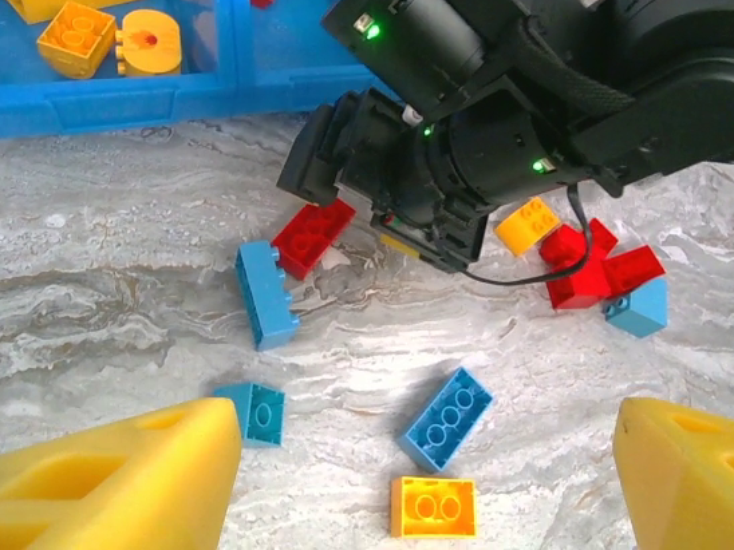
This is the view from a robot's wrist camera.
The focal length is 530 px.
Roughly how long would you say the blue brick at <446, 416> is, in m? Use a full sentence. The length of the blue brick at <446, 416> is about 0.067 meters.
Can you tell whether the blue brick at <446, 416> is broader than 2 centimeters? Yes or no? yes
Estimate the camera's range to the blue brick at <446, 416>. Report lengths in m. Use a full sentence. The camera sees the blue brick at <446, 416> at a depth of 0.350 meters.
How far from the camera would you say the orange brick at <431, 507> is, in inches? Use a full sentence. The camera sees the orange brick at <431, 507> at a depth of 12.3 inches.
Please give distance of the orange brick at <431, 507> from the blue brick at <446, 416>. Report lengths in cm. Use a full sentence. The orange brick at <431, 507> and the blue brick at <446, 416> sit about 5.7 centimeters from each other.
